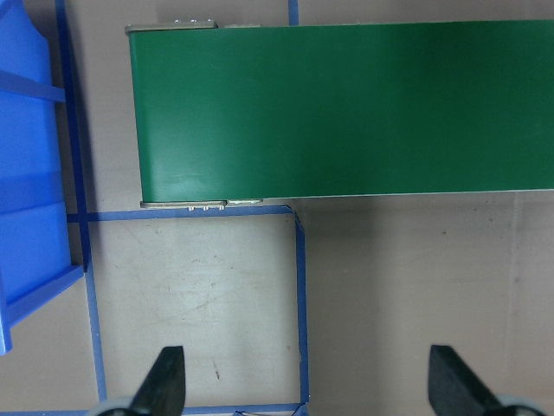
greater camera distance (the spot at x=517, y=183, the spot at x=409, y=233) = The spot at x=409, y=233.
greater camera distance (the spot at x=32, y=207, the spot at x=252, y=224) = The spot at x=252, y=224.
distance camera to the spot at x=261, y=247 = 17.7 in.
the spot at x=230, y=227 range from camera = 17.6 in.
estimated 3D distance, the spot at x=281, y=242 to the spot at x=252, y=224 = 1.5 in.
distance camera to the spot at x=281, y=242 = 17.7 in.
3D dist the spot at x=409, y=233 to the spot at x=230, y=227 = 7.9 in.
